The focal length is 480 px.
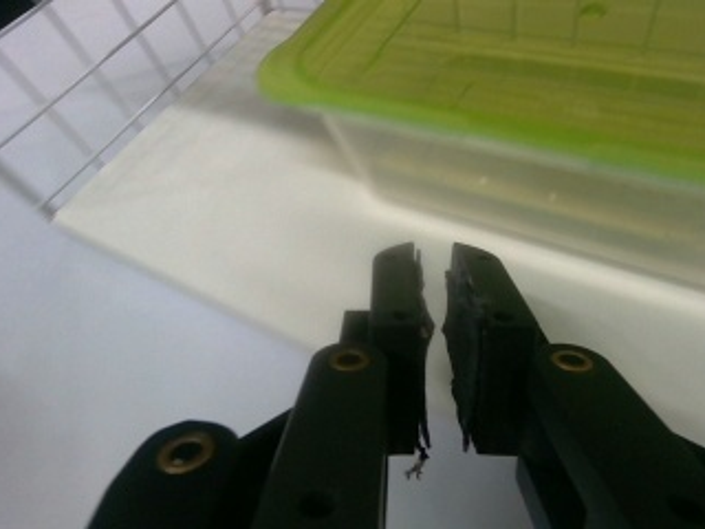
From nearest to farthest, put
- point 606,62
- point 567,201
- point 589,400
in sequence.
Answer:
point 589,400, point 567,201, point 606,62

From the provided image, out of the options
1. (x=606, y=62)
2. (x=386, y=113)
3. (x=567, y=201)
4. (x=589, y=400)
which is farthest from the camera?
(x=606, y=62)

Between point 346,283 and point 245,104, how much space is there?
11.1cm

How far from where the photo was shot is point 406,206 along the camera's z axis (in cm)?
16.0

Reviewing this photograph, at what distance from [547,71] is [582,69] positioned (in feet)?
0.04

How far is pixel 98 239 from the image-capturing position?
18.7cm

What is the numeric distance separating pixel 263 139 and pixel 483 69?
3.68 inches

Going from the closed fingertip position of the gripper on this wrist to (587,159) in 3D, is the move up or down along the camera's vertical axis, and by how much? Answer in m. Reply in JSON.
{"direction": "up", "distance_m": 0.027}

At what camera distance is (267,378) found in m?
0.15

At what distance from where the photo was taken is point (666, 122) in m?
0.15

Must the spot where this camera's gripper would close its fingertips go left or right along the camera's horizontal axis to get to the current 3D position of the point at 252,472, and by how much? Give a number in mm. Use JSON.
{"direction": "left", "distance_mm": 29}

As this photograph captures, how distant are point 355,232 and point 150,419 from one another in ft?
0.29

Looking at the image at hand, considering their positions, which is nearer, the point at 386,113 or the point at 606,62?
the point at 386,113

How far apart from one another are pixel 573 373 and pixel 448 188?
0.10m

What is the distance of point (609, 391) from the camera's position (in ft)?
0.21

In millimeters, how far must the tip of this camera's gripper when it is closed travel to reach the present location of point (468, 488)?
53

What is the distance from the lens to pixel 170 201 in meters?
0.19

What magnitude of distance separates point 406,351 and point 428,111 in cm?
6.1

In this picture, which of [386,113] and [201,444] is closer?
[201,444]

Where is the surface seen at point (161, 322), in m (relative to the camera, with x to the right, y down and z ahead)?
(-0.067, 0.021, 0.175)

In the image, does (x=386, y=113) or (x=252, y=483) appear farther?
(x=386, y=113)

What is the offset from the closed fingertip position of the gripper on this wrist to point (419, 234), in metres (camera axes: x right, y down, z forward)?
(0.005, -0.016, 0.040)

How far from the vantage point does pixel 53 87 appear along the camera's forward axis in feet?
0.89

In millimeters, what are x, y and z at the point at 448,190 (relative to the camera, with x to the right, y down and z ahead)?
(32, -25, 159)

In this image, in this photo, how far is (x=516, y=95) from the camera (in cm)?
17.7

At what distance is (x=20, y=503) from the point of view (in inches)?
5.83

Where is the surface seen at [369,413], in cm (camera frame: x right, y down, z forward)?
(0.2, 1.9, 6.1)
